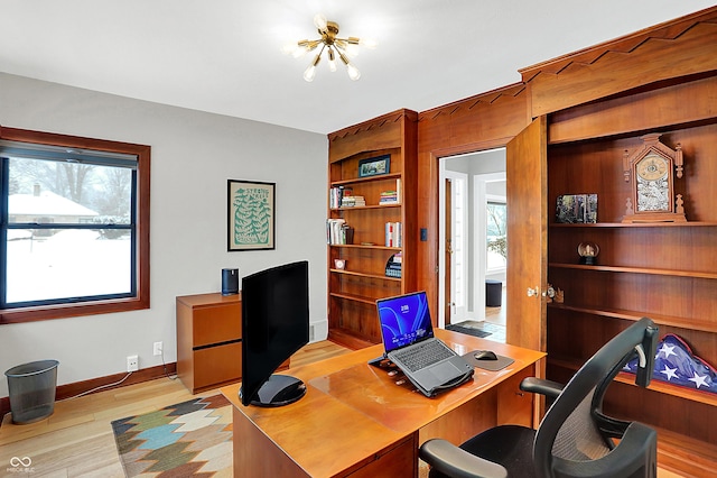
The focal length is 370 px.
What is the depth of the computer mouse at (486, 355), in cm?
175.2
